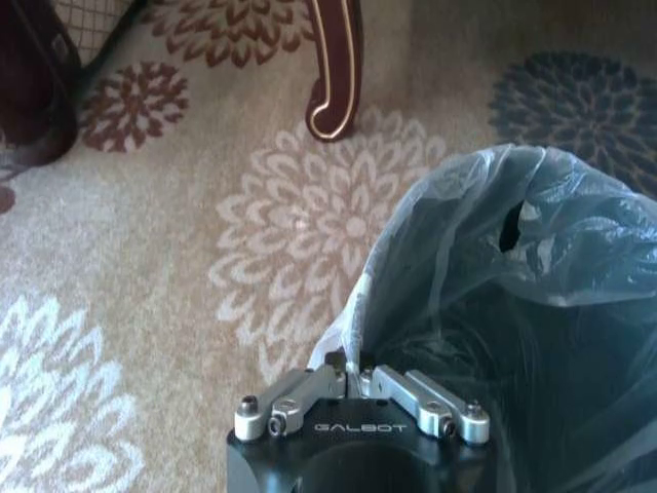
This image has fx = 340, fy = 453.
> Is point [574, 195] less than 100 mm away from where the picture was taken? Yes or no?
No.
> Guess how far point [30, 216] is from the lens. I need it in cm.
Around 61 cm.
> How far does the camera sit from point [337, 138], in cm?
Around 66 cm.
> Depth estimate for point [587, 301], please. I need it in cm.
Around 24 cm.
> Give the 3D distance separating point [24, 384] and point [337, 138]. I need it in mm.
Around 575 mm.
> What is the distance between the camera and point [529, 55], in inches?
Around 30 in.
